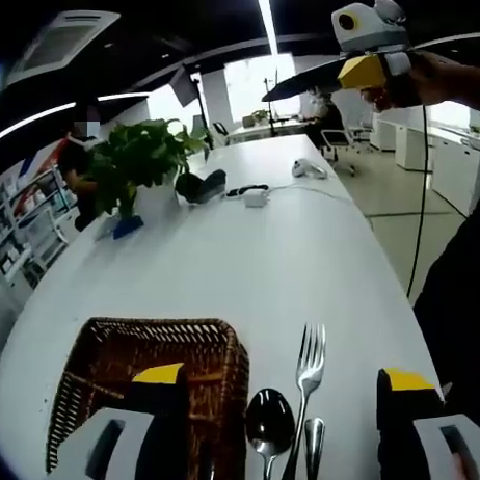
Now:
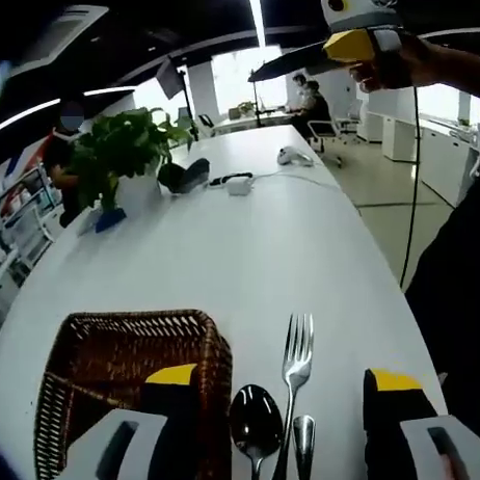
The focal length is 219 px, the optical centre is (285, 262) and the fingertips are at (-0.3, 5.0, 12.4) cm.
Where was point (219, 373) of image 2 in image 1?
[238, 377]
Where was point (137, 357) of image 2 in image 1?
[157, 361]
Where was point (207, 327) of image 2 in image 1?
[228, 336]
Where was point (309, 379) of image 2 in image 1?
[320, 384]
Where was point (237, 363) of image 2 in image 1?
[254, 368]
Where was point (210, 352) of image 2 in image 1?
[230, 358]
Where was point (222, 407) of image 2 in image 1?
[240, 409]
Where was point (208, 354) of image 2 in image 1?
[228, 360]
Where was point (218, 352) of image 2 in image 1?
[238, 358]
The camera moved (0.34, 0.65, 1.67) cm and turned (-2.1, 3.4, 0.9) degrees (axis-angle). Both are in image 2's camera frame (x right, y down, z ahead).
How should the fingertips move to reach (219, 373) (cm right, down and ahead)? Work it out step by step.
In image 1: (238, 377)
Lens distortion: too large to triangulate
Depth ≈ 16.0 cm
Right of the camera ≈ -5.5 cm
Down from the camera ≈ 9.2 cm
From the fingertips = (right, down, depth) - fingertips = (-5.5, 9.2, 16.0) - (-0.3, 5.0, 12.4) = (-5.2, 4.2, 3.6) cm
Is that point where the fingertips would close? no
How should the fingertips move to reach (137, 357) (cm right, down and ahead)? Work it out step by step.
In image 1: (157, 361)
Lens distortion: too large to triangulate
Depth ≈ 19.1 cm
Right of the camera ≈ -16.9 cm
Down from the camera ≈ 10.9 cm
From the fingertips = (right, down, depth) - fingertips = (-16.9, 10.9, 19.1) - (-0.3, 5.0, 12.4) = (-16.6, 5.9, 6.7) cm
Is that point where the fingertips would close? no
